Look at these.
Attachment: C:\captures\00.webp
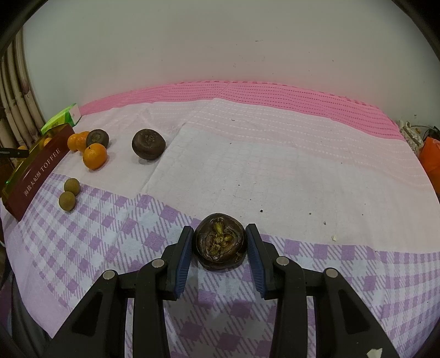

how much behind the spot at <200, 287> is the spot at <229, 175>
0.066 metres.
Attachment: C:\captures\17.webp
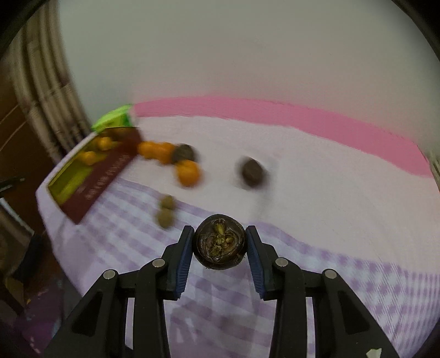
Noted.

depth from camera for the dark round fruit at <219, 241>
Roughly 0.105 metres.
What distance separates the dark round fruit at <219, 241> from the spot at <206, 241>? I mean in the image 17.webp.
About 0.009 metres, straight-line.
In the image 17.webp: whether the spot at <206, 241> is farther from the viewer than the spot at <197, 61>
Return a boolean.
False
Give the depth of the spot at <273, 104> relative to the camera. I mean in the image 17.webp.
0.422 metres or so.
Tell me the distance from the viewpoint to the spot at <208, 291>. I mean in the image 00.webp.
Approximately 0.101 metres.
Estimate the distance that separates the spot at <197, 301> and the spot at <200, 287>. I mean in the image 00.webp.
Roughly 0.010 metres.
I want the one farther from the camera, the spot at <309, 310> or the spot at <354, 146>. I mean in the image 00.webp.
The spot at <354, 146> is further.
